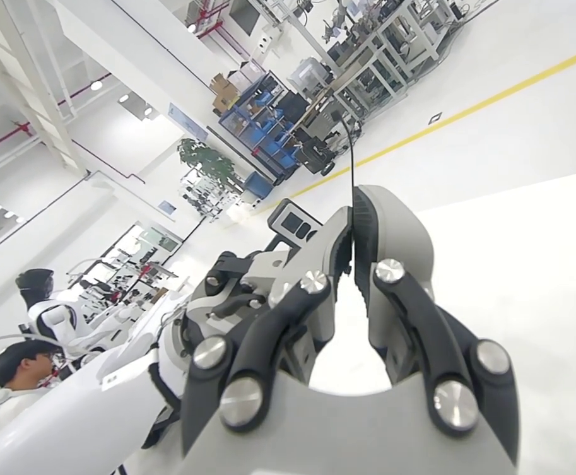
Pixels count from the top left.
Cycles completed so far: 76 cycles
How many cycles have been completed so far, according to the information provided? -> A total of 76 cycles have been completed so far.
the spot at pixel (130, 308) further than 4 m from cam -> No
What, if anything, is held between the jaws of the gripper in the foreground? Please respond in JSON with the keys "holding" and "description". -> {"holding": true, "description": "a thin black cable-like strand"}
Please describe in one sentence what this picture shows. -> The picture shows a tilted view from a robot's wrist of a grey and black two-jaw gripper above a white surface, in a bright workshop with equipment, shelving, greenery and a person at the lower left.
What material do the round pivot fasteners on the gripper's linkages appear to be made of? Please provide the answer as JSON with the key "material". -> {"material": "metal"}
Of the spot at pixel (526, 8) and the spot at pixel (203, 158), which is a longer way from the camera? Answer in a sentence. -> Between the spot at pixel (526, 8) and the spot at pixel (203, 158), the greater distance from the camera belongs to the spot at pixel (203, 158).
